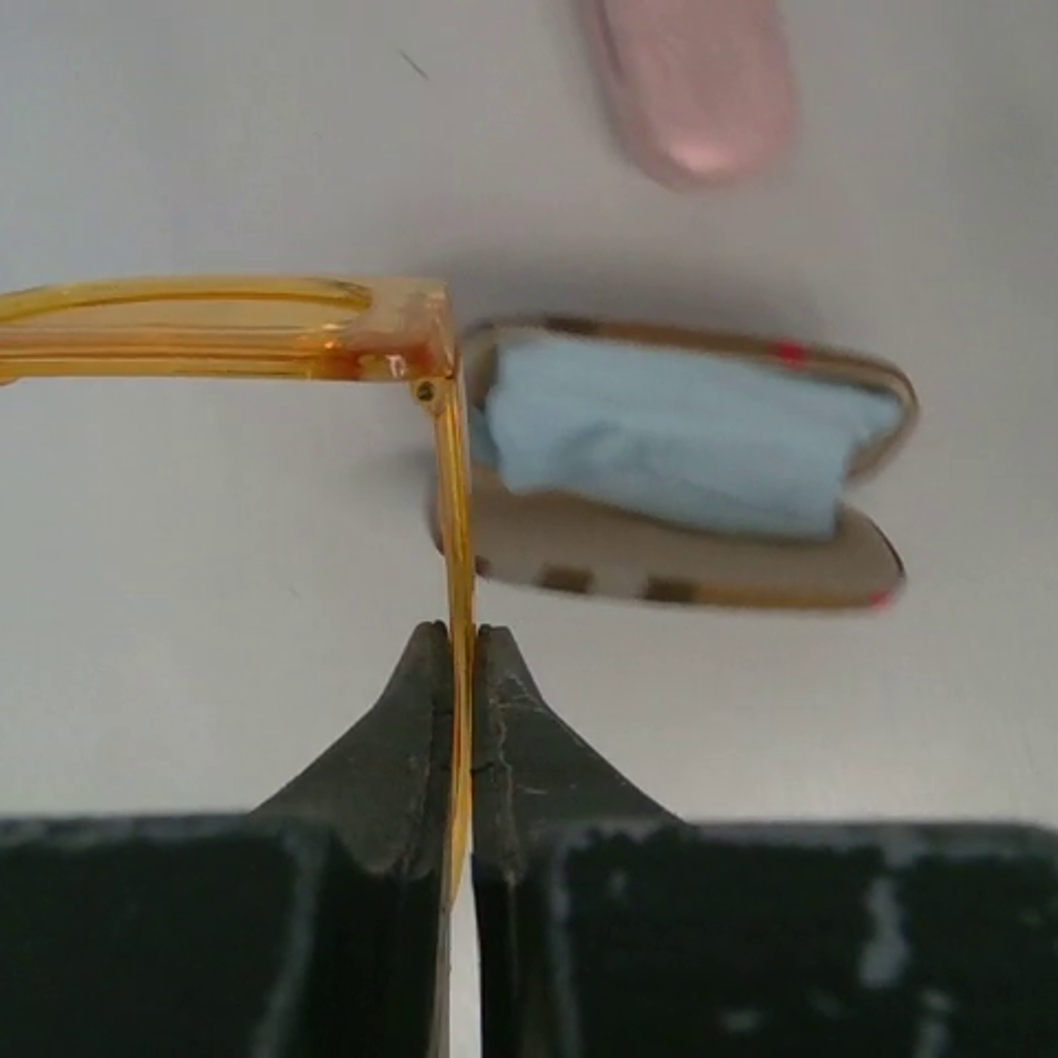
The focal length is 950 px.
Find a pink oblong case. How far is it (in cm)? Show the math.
Location: (688, 54)
Endpoints: (607, 94), (794, 94)
Size in pixels = 794 - 607 = 187 px
Actual size ≈ 6.4 cm
Distance from the camera = focal length · actual size / size in pixels = 950 · 6.4 / 187 = 32.5 cm
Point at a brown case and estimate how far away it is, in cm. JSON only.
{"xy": [558, 541], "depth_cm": 30.1}
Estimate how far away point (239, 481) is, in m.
0.330
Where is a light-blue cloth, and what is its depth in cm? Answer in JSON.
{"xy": [708, 441], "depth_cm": 32.9}
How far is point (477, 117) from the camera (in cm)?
34.4
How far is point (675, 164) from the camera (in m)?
0.327
